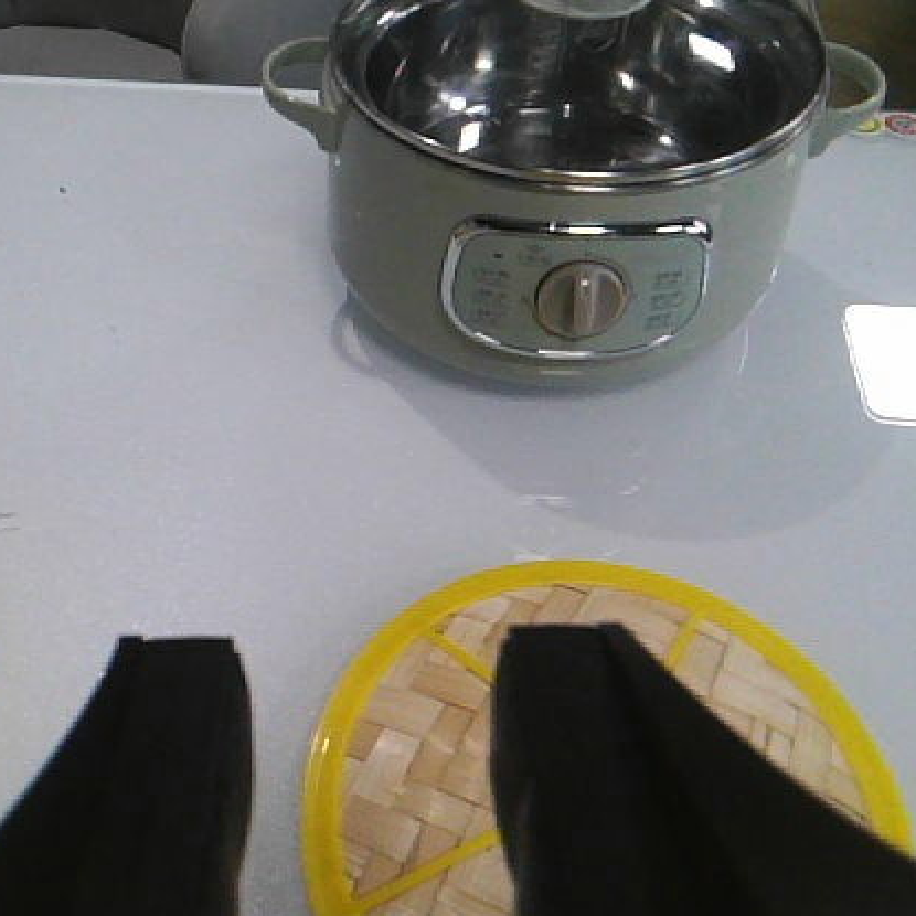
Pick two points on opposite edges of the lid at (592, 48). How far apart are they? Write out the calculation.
True size ≈ 23.6 cm
Opposite edges: (332, 48), (822, 48)
Size in pixels = 822 - 332 = 490 px
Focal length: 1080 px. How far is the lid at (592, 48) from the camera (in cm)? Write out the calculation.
Depth = focal length · true size / size in pixels = 1080 · 23.6 / 490 = 52.0 cm
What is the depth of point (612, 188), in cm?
46.3
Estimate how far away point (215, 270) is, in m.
0.645
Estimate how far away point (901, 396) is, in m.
0.571
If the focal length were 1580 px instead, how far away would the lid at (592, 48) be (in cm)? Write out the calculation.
Depth = focal length · true size / size in pixels = 1580 · 23.6 / 490 = 76.1 cm
